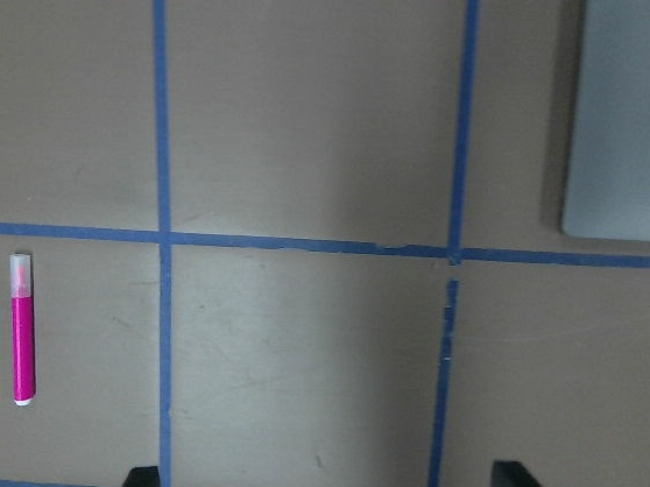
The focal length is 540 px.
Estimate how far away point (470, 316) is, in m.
0.404
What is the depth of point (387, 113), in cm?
37.4
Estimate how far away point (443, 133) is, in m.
0.376
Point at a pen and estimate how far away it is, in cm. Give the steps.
Pixel: (22, 302)
Edges: (20, 254), (24, 404)
Apparent size = √((24 - 20)² + (404 - 254)²) = 150 px
Physical size ≈ 11.9 cm
Distance = focal length · physical size / apparent size = 540 · 11.9 / 150 = 42.8 cm
